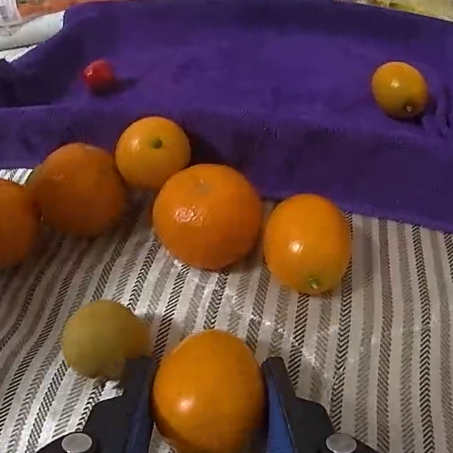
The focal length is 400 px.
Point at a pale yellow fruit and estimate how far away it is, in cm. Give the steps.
Location: (105, 338)
Opposite edges: (61, 340), (152, 340)
Size in the image = 152 - 61 = 91 px
Actual size ≈ 3.0 cm
Depth = focal length · actual size / size in the image = 400 · 3.0 / 91 = 13.2 cm
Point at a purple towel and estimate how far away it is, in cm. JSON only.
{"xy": [265, 112], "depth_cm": 15.5}
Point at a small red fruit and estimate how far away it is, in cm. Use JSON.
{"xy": [97, 73], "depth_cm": 23.7}
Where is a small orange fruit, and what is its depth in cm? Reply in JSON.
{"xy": [398, 88], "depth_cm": 18.3}
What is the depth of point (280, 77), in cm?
24.0
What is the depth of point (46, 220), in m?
0.160
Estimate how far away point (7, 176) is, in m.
0.217
